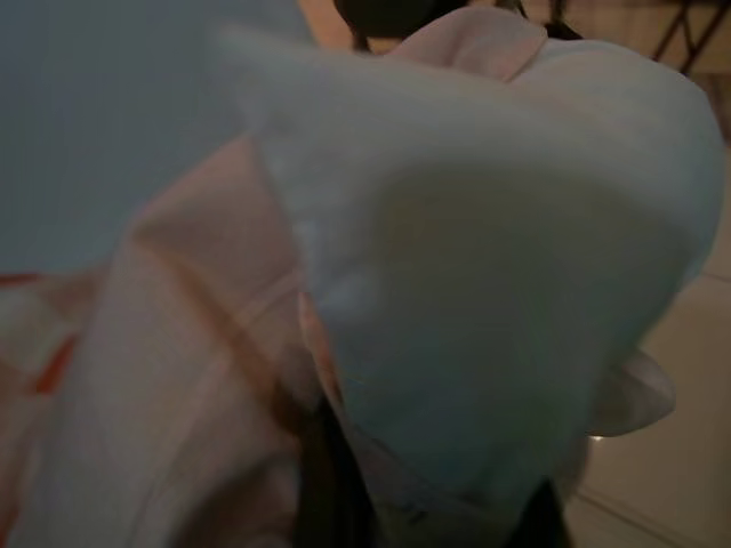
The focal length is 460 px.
What depth would a depth sensor at the camera report for the spot at pixel (x=170, y=389)? 7.6 cm
does the camera sit more than 5 cm from the spot at pixel (x=262, y=480)
Yes or no? yes
Estimate the camera's range to the spot at pixel (x=538, y=260). 7.1 cm
I want to know how far the spot at pixel (x=538, y=217) is from the camera. 7.1 cm
